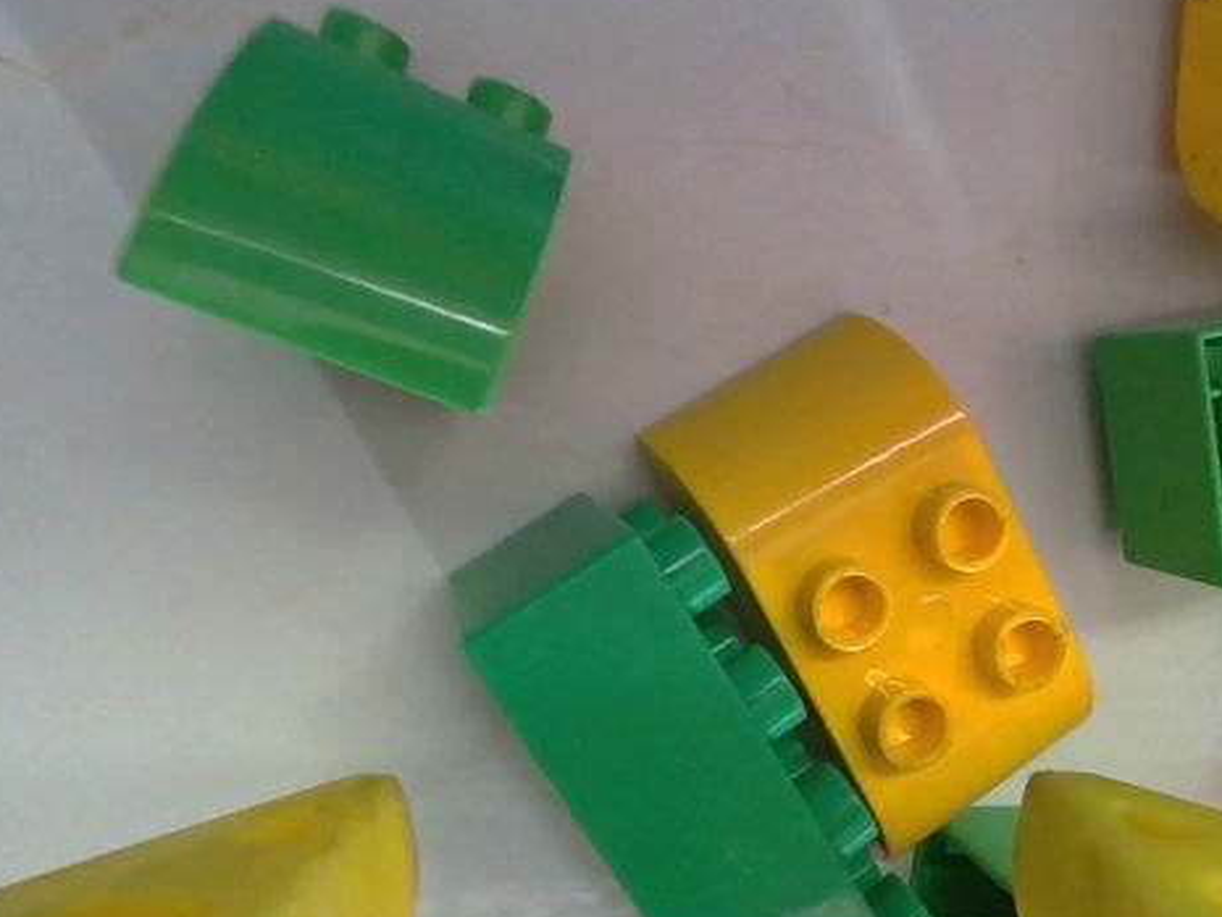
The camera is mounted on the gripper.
Operator: Planning a pinch grasp: is the green lego at (342, 208) narrower than the 48mm finger gap?
Robot: yes
Operator: What's the camera's distance to the yellow brick at (844, 484)? No need to be exact. Answer in a sentence.
Robot: The depth is 113mm.
